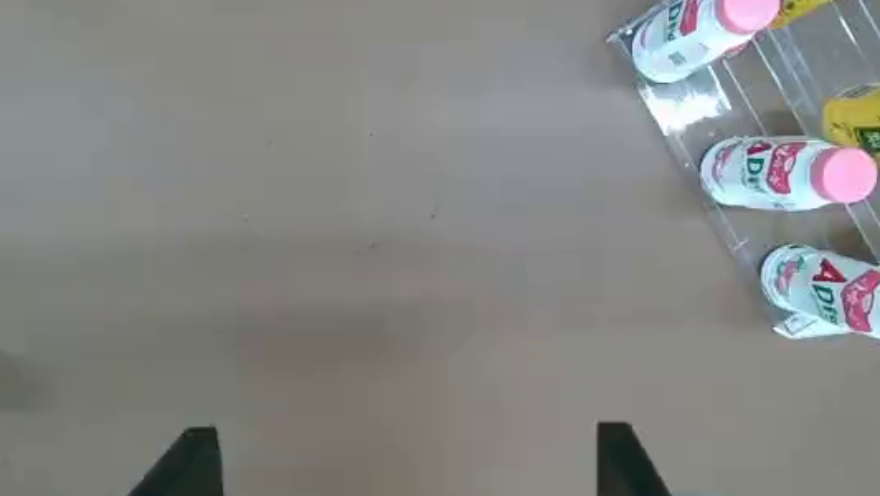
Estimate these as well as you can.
Measured in the wrist cam image, the pink cap @ 750,2's vertical distance from the end effector's aim line is 16.0 cm up.
Counting only the direction the gripper points, the pink cap @ 750,2 is ahead of the jaw tips by 30.2 cm.
I need to move sideways to line up with the pink cap @ 750,2, and the move is 21.4 cm right.
